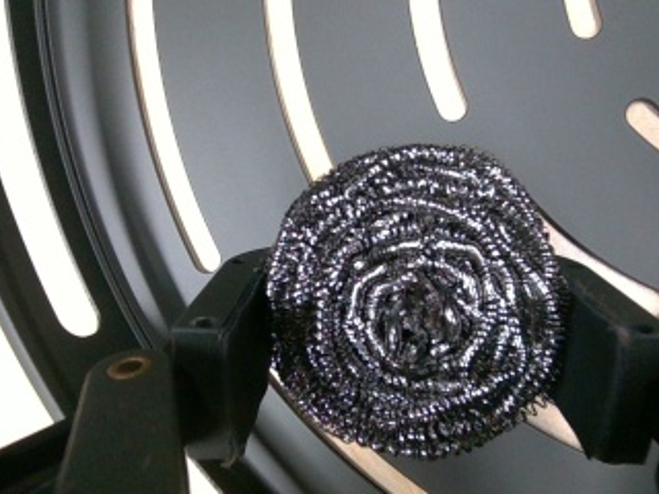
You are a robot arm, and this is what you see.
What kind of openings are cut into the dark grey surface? long curved slots with rounded ends
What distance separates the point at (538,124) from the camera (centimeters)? around 11.4 centimeters
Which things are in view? a metal scourer, black gripper jaws, a dark slotted surface
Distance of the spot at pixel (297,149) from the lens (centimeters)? around 12.4 centimeters
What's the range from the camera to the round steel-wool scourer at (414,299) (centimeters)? around 6.6 centimeters
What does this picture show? A black gripper holds a round, shiny metal scourer over a dark grey surface with curved slots.
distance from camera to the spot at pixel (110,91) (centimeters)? around 13.1 centimeters
